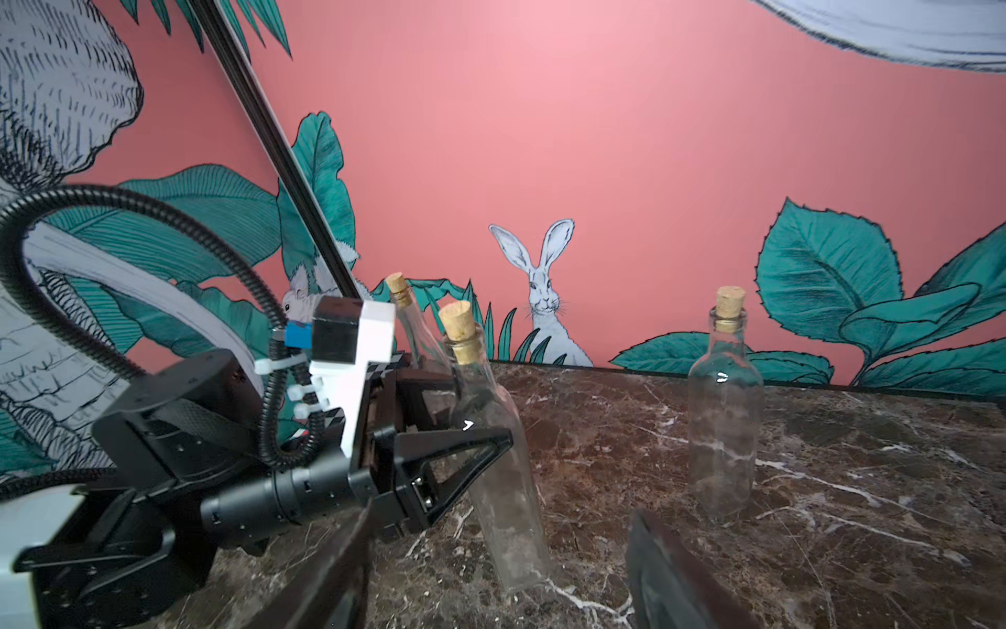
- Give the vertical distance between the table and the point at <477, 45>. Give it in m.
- 0.540 m
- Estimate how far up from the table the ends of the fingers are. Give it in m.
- 0.375 m
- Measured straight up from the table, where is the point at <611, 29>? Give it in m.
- 0.500 m
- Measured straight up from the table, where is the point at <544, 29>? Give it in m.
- 0.527 m
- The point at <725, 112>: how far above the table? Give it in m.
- 0.379 m
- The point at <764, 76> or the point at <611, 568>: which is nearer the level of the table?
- The point at <611, 568>
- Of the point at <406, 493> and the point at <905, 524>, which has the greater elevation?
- The point at <406, 493>
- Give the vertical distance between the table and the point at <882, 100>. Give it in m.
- 0.356 m
